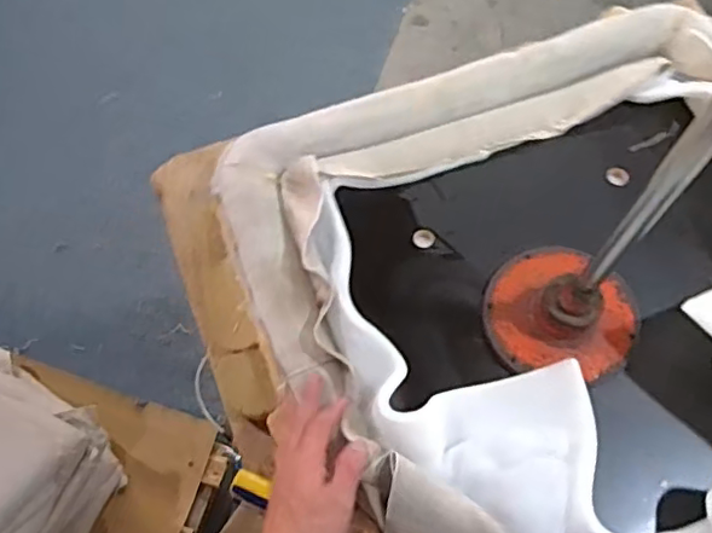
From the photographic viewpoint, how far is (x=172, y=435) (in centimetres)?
153.2

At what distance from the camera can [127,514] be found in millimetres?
1493

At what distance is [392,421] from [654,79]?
1.564 ft

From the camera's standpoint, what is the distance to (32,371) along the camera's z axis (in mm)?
1536

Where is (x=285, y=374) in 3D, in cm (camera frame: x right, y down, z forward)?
(-6.6, 10.1, 63.1)

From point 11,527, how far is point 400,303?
0.88 meters

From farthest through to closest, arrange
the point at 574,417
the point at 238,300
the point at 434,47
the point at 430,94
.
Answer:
the point at 434,47, the point at 430,94, the point at 238,300, the point at 574,417

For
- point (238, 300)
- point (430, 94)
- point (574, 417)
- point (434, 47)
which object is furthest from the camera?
point (434, 47)

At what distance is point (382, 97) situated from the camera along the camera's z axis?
76.6cm

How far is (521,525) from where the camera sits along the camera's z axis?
53.4 centimetres

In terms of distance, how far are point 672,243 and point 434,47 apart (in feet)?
5.44

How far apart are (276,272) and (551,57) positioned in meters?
0.39

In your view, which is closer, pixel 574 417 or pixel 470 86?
pixel 574 417

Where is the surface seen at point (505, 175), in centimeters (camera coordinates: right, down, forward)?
(15.5, -9.2, 74.5)

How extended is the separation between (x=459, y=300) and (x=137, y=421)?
3.562 feet

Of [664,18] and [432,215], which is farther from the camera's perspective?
[664,18]

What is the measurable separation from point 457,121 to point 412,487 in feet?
1.32

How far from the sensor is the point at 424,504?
52.9cm

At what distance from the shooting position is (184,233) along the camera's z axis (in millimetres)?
784

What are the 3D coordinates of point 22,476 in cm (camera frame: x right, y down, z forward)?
(-58.0, 36.5, 113.4)

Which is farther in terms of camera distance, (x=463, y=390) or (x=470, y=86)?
(x=470, y=86)

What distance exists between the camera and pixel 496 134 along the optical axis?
0.76m

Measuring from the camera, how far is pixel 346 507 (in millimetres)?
516
